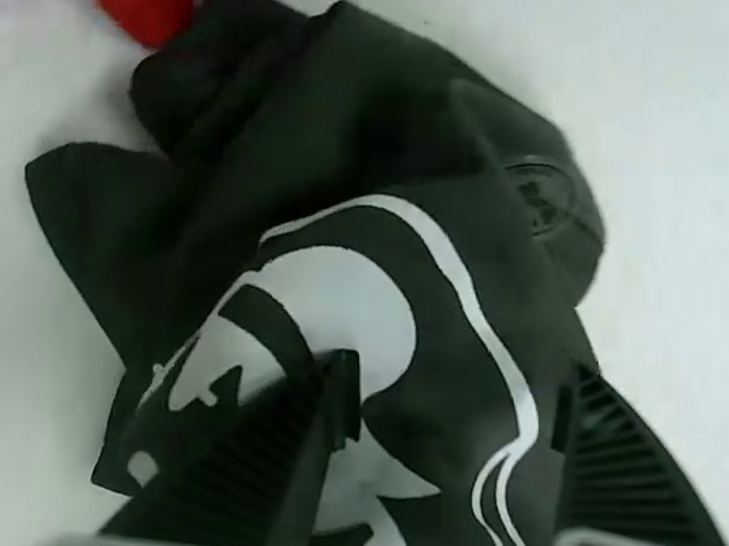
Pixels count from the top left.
Point (677, 203) and point (578, 515) differ in depth, and the closer of them is point (578, 515).
Point (193, 86) and point (23, 512) differ in depth, and the closer of them is point (193, 86).
The distance between the lens and point (599, 8) is 183 millimetres.
The estimated distance from point (643, 382) to point (578, 515) is 134 millimetres.
Straight-line distance, point (193, 86) to point (677, 203): 153 millimetres.
